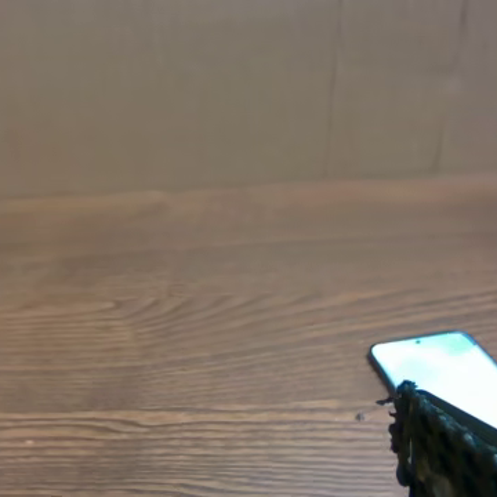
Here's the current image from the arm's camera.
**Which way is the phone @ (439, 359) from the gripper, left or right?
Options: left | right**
right

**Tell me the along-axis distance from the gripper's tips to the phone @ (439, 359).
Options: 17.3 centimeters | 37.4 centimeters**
17.3 centimeters

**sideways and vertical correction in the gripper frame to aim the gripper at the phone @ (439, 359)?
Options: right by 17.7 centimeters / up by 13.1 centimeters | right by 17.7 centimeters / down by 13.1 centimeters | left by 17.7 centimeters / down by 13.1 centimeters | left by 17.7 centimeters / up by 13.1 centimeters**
right by 17.7 centimeters / down by 13.1 centimeters

